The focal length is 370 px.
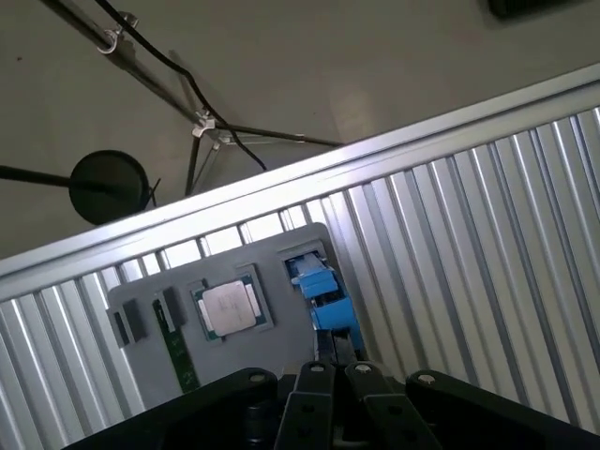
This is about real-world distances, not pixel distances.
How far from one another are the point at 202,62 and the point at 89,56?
35.0 centimetres

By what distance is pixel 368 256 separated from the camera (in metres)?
0.340

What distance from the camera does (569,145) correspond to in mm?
339

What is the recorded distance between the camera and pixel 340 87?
44.85 inches

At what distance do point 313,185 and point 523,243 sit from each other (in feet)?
0.659

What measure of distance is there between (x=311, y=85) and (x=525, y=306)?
966 mm

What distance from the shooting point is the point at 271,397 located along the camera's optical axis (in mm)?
102

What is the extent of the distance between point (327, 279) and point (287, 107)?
3.367ft

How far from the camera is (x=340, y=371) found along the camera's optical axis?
0.398ft

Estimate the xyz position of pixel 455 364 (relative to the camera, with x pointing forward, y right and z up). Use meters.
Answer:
(0.336, 0.142, -0.122)

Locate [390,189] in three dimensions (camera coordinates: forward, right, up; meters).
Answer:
(0.344, 0.084, 0.037)

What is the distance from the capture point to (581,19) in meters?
1.137

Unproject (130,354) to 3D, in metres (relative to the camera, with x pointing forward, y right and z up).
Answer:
(0.325, -0.149, -0.110)

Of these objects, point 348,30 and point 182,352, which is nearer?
point 182,352

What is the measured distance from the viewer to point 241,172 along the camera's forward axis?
1120 mm

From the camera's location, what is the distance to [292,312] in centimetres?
32.0

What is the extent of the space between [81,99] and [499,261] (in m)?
1.242

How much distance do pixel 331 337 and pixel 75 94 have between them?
4.223ft

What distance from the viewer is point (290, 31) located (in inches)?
44.98

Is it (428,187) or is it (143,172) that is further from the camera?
(143,172)
